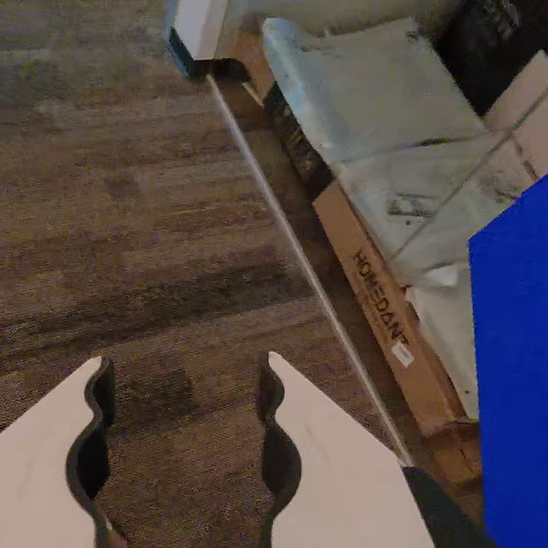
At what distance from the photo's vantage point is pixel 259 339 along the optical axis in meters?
1.41

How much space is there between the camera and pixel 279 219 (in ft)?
5.53

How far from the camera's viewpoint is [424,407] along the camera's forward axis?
1304 mm

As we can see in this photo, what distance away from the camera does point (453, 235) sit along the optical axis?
151.2cm

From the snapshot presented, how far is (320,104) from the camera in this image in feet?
5.32

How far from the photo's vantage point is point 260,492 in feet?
3.81

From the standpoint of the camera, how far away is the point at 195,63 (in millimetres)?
1861
